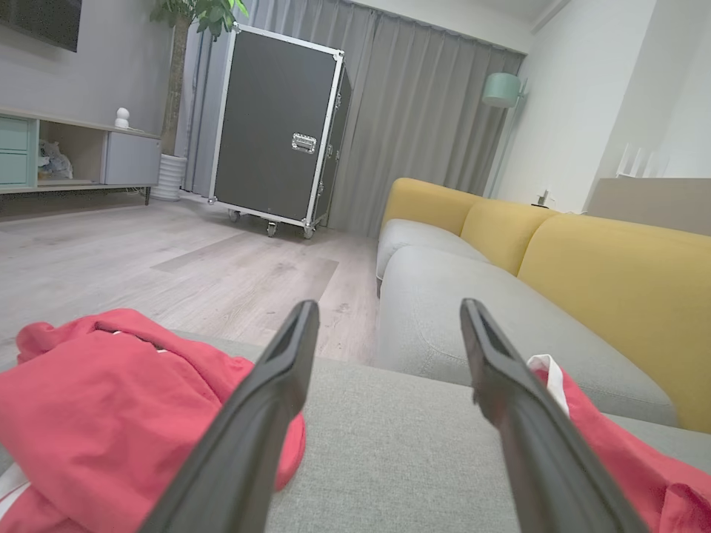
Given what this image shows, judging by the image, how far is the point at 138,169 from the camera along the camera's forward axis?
249.2cm

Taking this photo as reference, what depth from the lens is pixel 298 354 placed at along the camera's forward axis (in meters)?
0.082

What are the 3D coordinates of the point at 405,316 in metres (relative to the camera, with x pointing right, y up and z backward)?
(0.117, -0.116, -0.831)

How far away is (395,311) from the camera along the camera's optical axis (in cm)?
95.5

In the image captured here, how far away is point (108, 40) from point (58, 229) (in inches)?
57.16

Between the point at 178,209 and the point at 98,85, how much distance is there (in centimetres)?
90.2

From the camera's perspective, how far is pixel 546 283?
1358 mm

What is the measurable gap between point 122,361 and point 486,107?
12.726 ft

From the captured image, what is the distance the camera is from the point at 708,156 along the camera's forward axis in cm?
137.6

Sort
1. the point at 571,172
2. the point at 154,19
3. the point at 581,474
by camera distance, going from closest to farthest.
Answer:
the point at 581,474, the point at 571,172, the point at 154,19

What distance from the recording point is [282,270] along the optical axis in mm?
1972

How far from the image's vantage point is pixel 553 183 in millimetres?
2149

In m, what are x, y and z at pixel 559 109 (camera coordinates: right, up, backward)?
(1.366, 1.059, -2.335)

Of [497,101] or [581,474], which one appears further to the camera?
[497,101]

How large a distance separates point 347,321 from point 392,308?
53.7 cm

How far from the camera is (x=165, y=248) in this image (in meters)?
1.894

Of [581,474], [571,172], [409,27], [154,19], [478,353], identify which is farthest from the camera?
[409,27]

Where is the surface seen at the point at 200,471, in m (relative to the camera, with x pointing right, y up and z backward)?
(-0.026, -0.035, -0.062)

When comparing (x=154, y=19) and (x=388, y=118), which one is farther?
(x=388, y=118)

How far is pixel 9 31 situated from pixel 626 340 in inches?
114.65

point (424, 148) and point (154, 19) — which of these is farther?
point (424, 148)

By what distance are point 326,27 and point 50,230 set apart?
9.343ft

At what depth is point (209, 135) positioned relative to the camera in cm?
354.5
